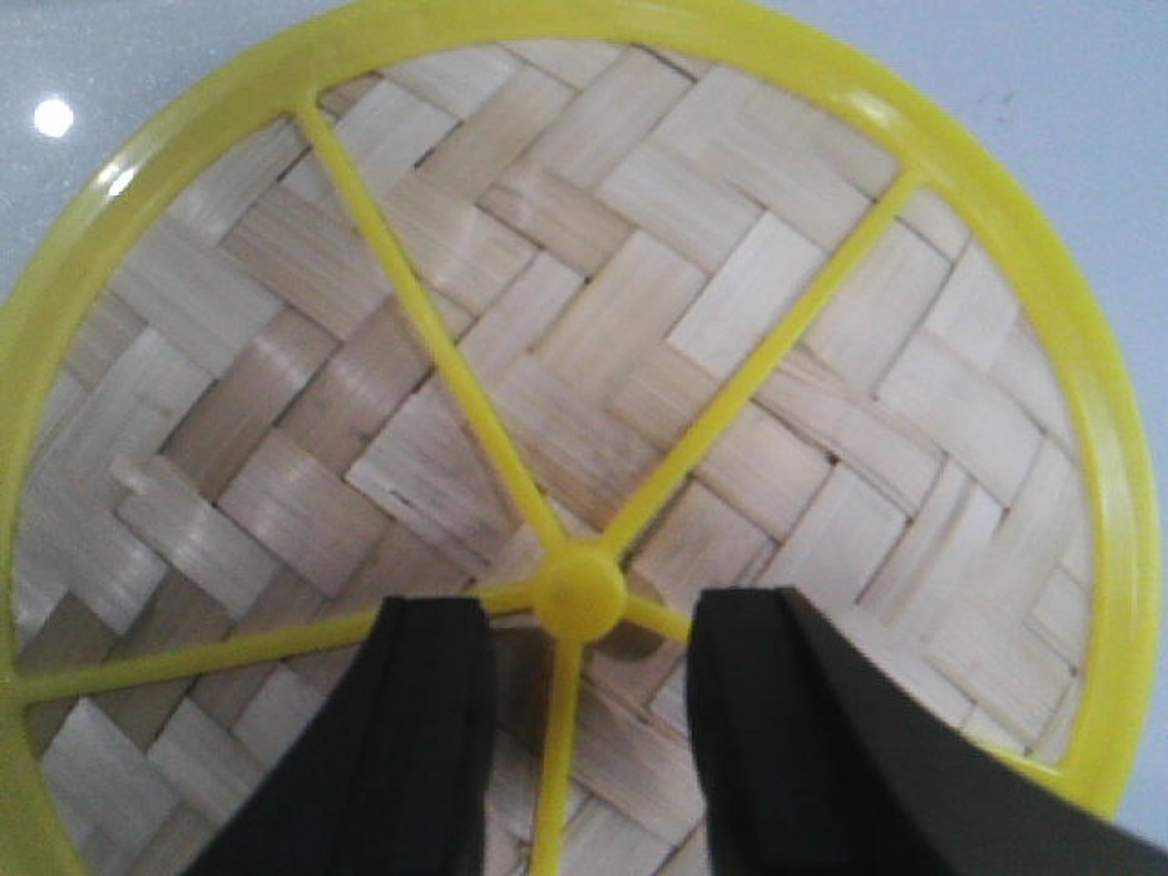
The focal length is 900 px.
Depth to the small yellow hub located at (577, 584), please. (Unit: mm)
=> 134mm.
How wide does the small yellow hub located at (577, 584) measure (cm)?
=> 1.4cm.
